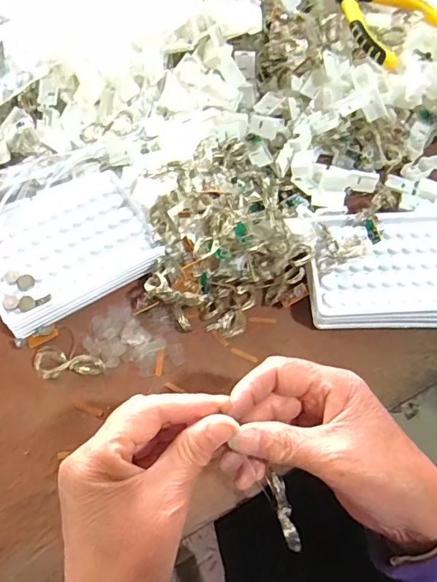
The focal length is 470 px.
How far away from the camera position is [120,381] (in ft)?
1.14

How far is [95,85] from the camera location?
1.444ft

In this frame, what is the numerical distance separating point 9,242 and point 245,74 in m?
0.27

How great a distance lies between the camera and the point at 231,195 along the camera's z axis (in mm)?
378

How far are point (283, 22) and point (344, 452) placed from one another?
0.37 m

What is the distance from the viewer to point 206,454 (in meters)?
0.23

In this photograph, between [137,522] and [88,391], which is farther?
[88,391]

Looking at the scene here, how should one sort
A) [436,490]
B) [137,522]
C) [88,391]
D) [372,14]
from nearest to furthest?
1. [137,522]
2. [436,490]
3. [88,391]
4. [372,14]

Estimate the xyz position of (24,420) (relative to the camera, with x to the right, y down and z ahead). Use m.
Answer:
(-0.133, 0.089, 0.327)

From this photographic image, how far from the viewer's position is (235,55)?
0.44m

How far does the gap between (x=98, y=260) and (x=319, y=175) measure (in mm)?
211

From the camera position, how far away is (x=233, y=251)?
0.38m

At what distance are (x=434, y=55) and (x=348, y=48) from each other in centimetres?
8.5

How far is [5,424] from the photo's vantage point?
0.32 metres

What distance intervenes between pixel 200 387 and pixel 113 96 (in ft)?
0.92

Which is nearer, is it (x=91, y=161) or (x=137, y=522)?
(x=137, y=522)

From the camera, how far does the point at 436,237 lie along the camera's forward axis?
15.47 inches

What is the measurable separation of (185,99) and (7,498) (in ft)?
1.13

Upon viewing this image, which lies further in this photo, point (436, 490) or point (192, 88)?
point (192, 88)

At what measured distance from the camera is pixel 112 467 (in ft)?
0.71

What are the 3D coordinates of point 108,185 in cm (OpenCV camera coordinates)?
(-9.4, -9.0, 40.4)

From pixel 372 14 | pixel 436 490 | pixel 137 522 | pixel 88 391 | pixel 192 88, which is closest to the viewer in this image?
pixel 137 522

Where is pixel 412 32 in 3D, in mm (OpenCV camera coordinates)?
(196, -262, 477)
